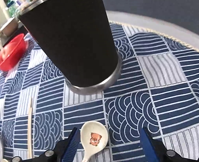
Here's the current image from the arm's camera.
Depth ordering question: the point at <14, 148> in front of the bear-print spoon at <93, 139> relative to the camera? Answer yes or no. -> No
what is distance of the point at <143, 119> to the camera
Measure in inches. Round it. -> The depth is 6 inches.
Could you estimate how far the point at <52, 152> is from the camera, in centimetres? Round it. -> About 7 centimetres.
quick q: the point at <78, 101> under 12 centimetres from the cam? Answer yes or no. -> No
